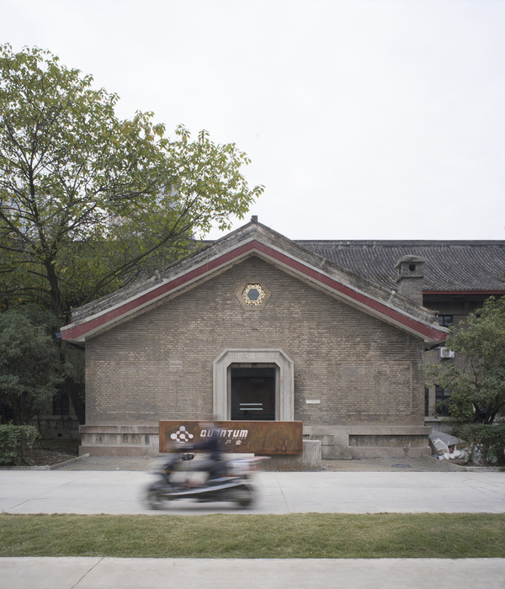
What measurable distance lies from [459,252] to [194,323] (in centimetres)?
2203

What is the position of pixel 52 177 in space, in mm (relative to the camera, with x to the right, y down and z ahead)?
(-6326, -3689, 18922)

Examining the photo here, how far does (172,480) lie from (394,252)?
27.9 meters

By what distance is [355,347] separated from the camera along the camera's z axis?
17094mm

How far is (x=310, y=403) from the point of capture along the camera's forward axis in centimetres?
1691

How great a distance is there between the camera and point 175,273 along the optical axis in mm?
16797

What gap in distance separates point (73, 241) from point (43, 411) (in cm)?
777

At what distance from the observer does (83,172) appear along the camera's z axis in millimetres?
19047

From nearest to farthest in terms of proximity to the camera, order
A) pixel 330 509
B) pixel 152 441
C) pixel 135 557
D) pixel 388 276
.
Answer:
pixel 135 557, pixel 330 509, pixel 152 441, pixel 388 276

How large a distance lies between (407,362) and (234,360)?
4.95 m

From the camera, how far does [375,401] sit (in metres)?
17.0

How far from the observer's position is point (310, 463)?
1416cm

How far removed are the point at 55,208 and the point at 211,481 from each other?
11.9m

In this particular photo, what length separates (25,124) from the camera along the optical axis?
18344mm

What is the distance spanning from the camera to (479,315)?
89.7 feet

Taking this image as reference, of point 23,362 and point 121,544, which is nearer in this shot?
point 121,544

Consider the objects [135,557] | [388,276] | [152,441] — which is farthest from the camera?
[388,276]

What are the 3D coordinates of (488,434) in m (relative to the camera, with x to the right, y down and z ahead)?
(5.93, 3.52, 15.01)

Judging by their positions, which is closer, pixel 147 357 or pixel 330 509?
pixel 330 509

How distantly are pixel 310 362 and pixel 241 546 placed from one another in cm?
1025

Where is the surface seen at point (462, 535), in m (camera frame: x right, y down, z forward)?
(2.64, 3.03, 7.51)

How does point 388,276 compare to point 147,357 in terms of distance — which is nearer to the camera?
point 147,357

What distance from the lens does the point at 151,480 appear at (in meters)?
11.8
